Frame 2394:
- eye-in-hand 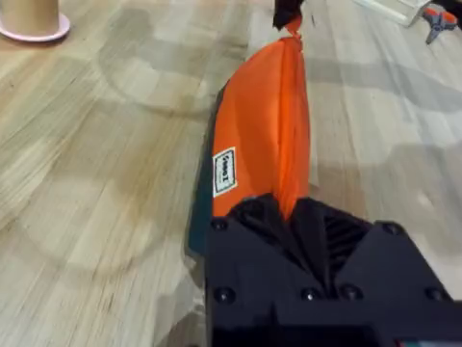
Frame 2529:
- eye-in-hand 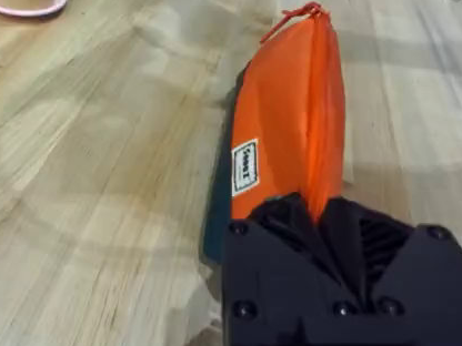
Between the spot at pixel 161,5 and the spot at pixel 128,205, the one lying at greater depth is the spot at pixel 161,5.
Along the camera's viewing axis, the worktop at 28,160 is 269 mm out.
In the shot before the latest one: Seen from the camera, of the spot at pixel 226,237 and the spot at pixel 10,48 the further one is the spot at pixel 10,48.
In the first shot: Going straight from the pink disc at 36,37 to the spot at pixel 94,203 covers 225 mm.
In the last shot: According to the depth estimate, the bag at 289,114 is 235 mm from the camera.
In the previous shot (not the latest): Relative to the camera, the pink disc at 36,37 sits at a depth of 359 mm.
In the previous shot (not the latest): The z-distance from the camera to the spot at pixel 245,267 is 117 mm.
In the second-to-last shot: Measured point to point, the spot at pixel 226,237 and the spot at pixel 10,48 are 353 mm apart.
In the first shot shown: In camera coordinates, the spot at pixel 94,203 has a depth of 254 mm.
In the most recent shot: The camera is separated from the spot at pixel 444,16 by 641 mm.
